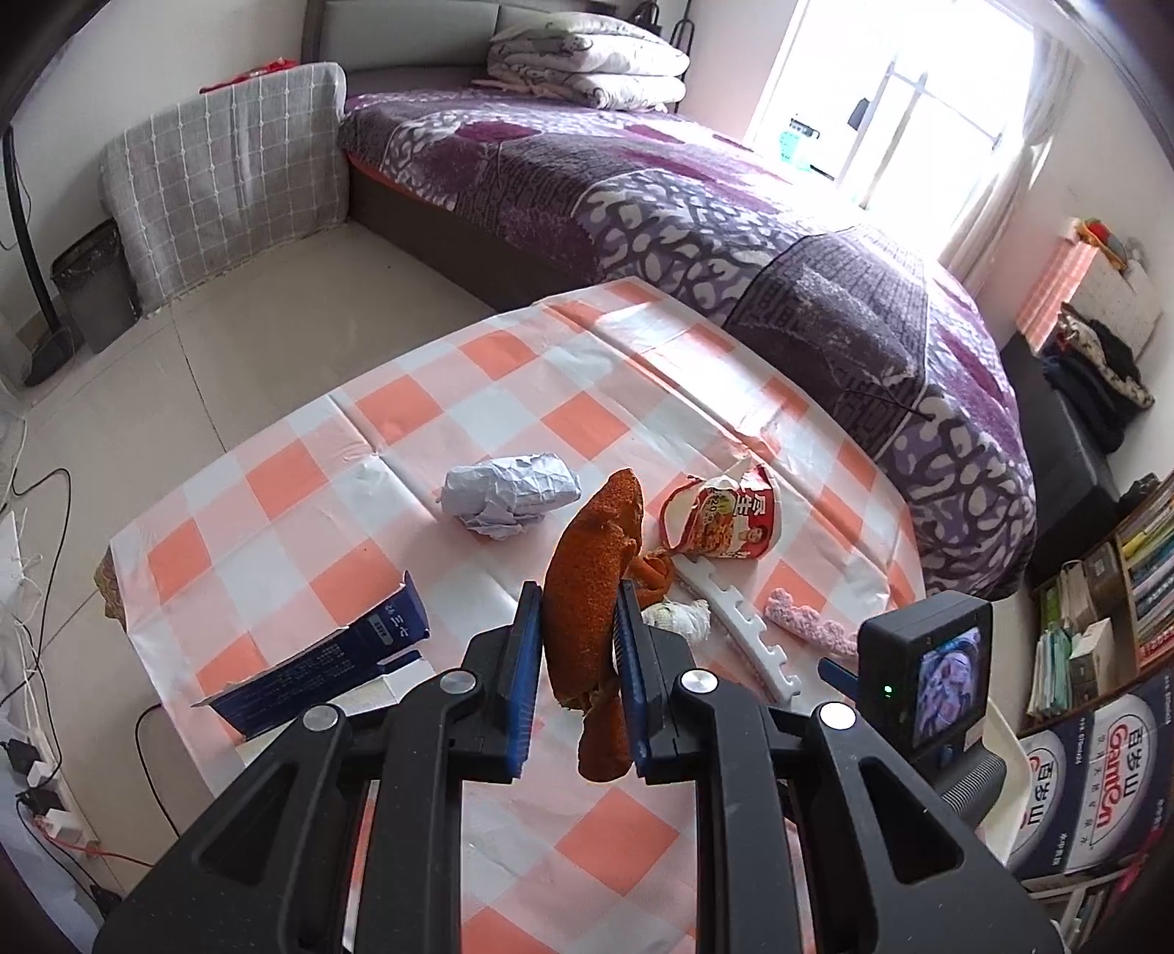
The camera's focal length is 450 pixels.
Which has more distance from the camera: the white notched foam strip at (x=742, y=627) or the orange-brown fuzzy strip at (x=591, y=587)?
The white notched foam strip sits farther back.
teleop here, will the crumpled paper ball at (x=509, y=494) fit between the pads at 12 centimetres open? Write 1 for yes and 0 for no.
1
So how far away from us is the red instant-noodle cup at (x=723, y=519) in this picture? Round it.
The depth is 31 centimetres.
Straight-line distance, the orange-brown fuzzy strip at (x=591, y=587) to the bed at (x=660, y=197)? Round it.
Around 66 centimetres.
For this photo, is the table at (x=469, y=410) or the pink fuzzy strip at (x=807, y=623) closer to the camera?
The pink fuzzy strip.
